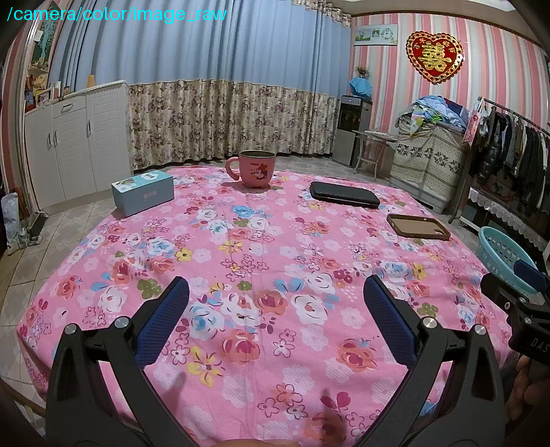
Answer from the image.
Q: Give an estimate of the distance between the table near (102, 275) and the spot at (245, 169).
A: Roughly 0.33 metres.
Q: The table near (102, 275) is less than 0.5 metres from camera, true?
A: yes
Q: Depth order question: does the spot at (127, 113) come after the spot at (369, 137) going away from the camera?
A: no
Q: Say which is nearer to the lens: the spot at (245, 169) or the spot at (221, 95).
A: The spot at (245, 169) is closest.
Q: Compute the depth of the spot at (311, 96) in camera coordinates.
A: Around 2.57 metres.
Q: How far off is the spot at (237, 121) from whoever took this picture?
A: Maybe 2.30 metres.
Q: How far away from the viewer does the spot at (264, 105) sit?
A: About 2.37 metres from the camera.
